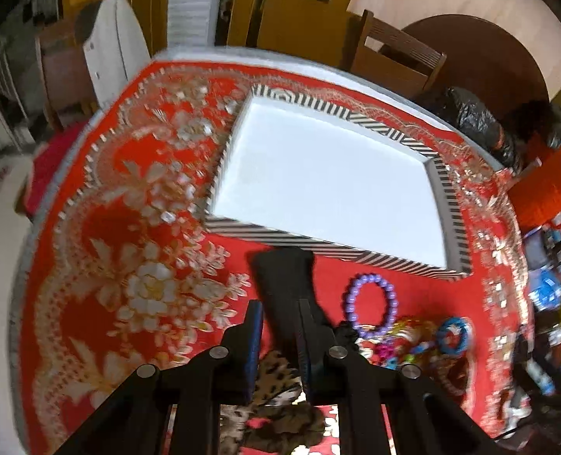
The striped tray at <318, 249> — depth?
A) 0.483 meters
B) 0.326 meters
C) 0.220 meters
C
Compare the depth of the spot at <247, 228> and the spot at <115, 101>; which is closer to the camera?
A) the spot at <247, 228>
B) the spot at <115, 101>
A
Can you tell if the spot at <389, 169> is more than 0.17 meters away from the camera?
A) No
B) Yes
B
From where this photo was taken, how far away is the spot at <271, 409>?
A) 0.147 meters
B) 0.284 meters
A
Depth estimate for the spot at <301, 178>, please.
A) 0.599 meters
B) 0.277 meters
B
